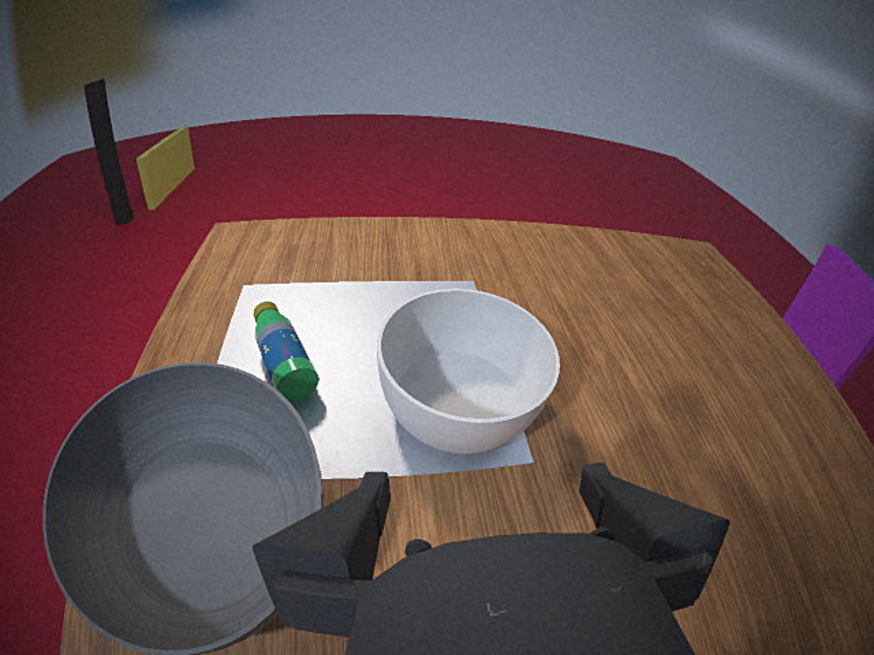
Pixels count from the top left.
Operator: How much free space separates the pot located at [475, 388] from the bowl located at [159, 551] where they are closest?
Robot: 7.2 centimeters
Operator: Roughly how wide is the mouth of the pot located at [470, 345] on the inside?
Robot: 15.2 centimeters
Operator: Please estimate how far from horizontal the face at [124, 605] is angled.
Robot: 48 deg
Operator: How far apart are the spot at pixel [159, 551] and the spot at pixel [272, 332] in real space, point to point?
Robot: 23.5 centimeters
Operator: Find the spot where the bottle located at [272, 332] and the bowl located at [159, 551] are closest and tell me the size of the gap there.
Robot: 2.8 centimeters
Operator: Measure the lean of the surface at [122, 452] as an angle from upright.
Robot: 43 deg
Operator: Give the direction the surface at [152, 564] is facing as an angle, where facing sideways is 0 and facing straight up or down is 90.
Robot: 90 deg
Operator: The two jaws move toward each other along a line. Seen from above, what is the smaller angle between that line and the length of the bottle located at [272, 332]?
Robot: 56 deg
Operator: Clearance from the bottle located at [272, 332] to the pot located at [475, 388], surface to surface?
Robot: 6.1 centimeters
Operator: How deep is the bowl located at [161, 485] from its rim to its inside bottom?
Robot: 6.5 centimeters
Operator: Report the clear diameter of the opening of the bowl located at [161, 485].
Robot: 22.9 centimeters
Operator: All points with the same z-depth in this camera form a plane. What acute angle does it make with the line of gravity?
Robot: 42 deg
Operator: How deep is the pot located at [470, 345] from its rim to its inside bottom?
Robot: 7.2 centimeters
